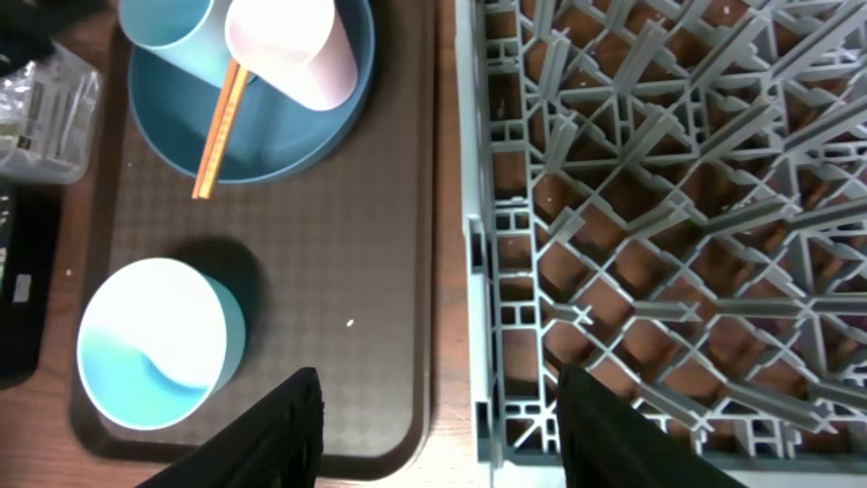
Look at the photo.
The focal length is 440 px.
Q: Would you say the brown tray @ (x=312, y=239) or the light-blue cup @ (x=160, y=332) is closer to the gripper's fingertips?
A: The brown tray.
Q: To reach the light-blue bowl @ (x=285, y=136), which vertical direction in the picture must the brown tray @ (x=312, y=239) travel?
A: Up.
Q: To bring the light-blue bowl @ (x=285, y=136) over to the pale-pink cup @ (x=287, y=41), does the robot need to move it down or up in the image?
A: Up.
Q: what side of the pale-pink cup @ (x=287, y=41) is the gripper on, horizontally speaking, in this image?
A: Right.
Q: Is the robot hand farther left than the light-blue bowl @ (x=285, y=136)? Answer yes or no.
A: No.
